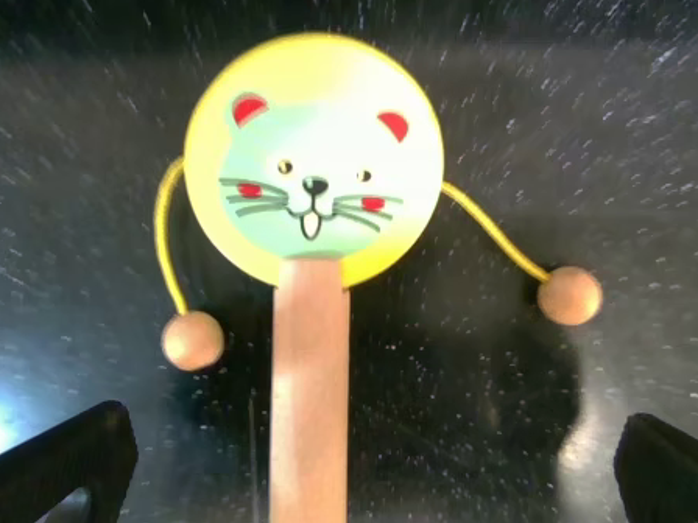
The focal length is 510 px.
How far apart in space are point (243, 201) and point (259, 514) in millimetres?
65

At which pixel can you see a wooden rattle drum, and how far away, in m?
[313,161], 0.086 m

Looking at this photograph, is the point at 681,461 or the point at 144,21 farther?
the point at 144,21

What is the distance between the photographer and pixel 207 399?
10.6cm

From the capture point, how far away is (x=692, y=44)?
100 mm

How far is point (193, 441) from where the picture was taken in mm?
106

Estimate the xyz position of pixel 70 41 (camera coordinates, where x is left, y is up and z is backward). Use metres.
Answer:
(0.055, 0.044, -0.104)

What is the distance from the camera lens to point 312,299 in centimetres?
9.1

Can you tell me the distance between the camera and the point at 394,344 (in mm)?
103

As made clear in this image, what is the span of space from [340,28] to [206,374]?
0.244 feet

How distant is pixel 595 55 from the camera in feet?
0.328

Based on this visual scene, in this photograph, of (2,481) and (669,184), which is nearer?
(2,481)

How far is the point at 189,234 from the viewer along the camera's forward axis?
0.345 ft

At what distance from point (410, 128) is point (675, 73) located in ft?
0.198

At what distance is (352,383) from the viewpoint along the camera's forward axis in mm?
104

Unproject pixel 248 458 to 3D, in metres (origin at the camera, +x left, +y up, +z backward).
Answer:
(0.020, -0.040, -0.106)
